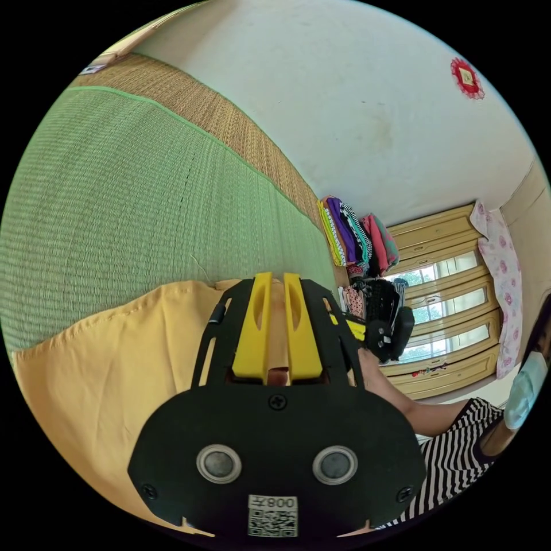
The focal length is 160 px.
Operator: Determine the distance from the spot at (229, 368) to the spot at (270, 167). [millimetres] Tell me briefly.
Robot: The estimated distance from the spot at (270, 167) to the spot at (229, 368) is 429 mm.
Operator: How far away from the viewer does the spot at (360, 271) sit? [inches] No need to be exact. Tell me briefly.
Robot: The spot at (360, 271) appears at a camera distance of 34 in.
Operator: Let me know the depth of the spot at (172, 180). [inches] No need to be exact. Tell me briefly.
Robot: Relative to the camera, the spot at (172, 180) sits at a depth of 5 in.
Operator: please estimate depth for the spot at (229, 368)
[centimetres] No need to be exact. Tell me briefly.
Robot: The z-distance from the camera to the spot at (229, 368) is 6 cm.
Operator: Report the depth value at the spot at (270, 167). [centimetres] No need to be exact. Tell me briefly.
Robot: The spot at (270, 167) appears at a camera distance of 35 cm.
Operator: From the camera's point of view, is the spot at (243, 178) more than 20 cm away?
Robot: yes
